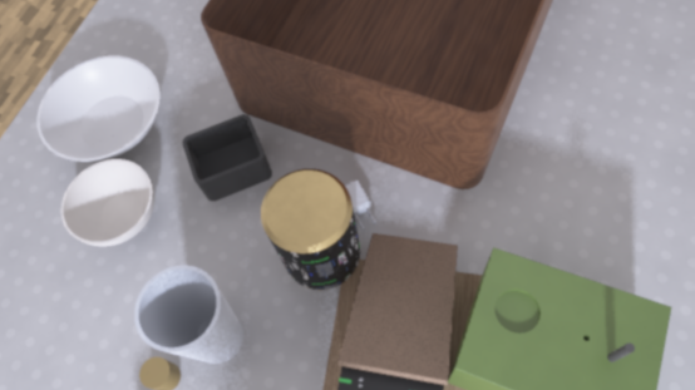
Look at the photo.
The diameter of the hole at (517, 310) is 3.4 cm.
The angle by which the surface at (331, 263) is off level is 90 deg.
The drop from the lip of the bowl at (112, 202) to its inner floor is 3.4 cm.
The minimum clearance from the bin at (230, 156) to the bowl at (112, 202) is 4.1 cm.
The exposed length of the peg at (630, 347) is 3.8 cm.
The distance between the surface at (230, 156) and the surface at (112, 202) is 13.0 cm.
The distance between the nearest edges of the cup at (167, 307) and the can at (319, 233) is 5.3 cm.
